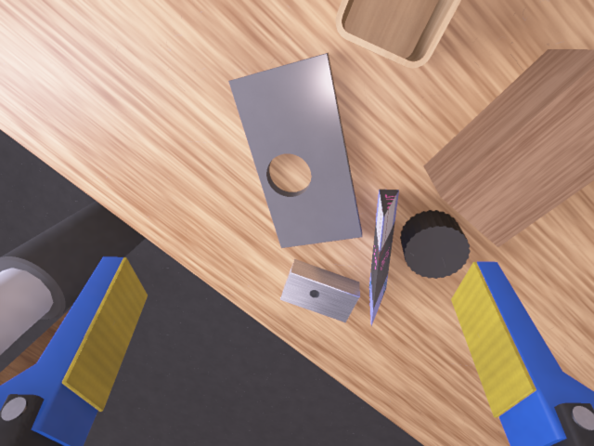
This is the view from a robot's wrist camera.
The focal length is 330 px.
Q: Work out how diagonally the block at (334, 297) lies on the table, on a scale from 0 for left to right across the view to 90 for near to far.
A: 17°
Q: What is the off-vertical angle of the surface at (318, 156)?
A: 90°
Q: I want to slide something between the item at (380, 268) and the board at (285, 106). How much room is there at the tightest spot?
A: 1.1 centimeters
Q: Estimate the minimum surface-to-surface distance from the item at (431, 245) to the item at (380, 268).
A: 0.6 centimeters
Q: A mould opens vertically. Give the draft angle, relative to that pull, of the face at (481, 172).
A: 90°
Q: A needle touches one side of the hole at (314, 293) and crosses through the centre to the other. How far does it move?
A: 1.0 centimeters
